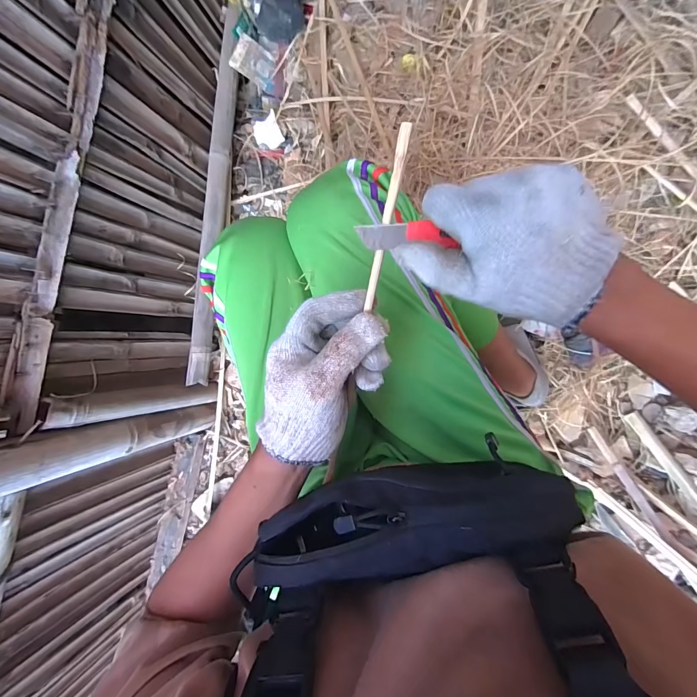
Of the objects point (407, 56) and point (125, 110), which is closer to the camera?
point (125, 110)

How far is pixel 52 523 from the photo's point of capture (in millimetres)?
647

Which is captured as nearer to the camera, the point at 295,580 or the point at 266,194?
the point at 295,580

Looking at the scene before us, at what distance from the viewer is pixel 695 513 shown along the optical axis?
667 mm

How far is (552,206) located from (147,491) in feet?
3.148

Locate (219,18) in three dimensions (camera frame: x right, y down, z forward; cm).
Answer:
(-28.0, -71.5, 80.4)

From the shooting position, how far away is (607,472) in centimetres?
70.4

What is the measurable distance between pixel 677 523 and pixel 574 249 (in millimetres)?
742

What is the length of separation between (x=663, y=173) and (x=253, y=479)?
88.5 cm

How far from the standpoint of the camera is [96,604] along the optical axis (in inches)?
31.29

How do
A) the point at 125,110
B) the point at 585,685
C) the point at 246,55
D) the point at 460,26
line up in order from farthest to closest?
the point at 246,55 → the point at 460,26 → the point at 125,110 → the point at 585,685

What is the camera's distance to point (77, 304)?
2.008 feet

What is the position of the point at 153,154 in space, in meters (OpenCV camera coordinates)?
(-0.360, -0.358, 0.687)

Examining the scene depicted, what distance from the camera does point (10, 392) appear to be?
1.724 ft

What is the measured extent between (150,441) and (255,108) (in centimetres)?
76.8

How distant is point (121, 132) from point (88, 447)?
525 mm

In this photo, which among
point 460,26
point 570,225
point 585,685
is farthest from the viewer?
point 460,26

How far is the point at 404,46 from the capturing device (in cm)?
76.9

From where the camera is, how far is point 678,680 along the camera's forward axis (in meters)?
0.171

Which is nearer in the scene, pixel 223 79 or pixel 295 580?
pixel 295 580

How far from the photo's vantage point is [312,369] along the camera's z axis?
0.285 metres

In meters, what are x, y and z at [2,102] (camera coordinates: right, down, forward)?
(-0.440, -0.313, 0.473)

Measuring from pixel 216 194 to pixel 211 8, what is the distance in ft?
1.259
